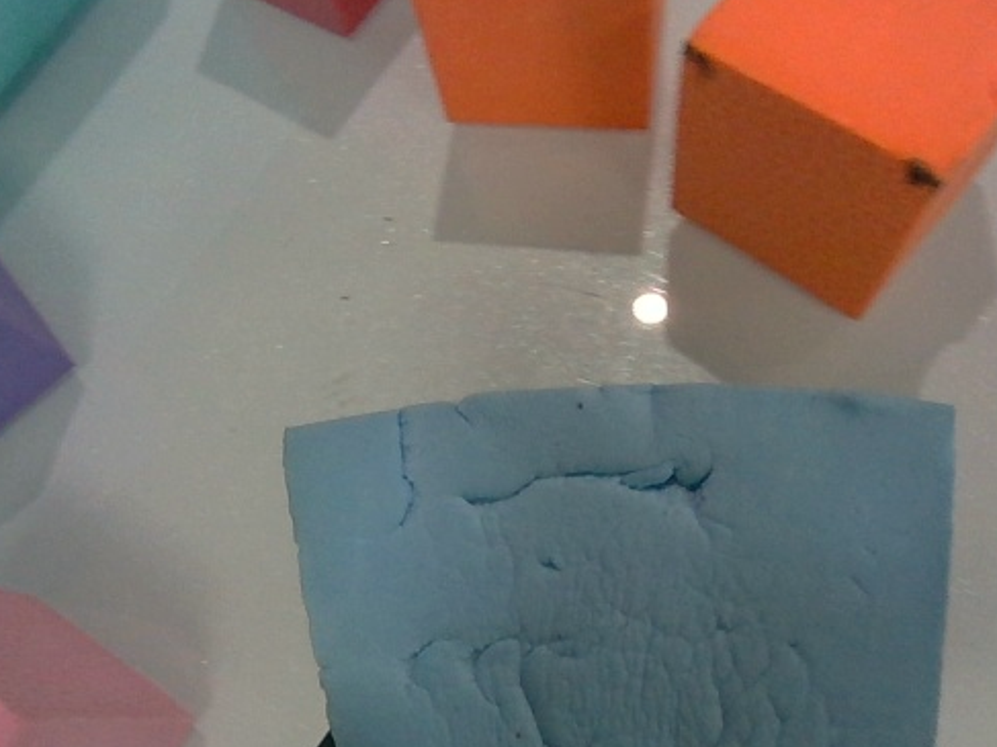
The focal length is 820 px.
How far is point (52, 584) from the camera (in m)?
0.226
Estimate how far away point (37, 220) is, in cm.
26.4
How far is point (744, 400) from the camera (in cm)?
7.5
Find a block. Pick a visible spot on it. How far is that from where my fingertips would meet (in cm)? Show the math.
Where the fingertips would meet: at (561, 654), depth: about 10.0 cm
Block: at (629, 670), depth: about 7.3 cm
Ahead = object depth - fingertip depth = 7.3 - 10.0 = -2.7 cm
Right of the fingertips: about 0.4 cm
Down from the fingertips: about -0.5 cm
Distance = sqrt(ahead^2 + right^2 + down^2) = sqrt((-2.7)^2 + 0.4^2 + (-0.5)^2) = 2.8 cm
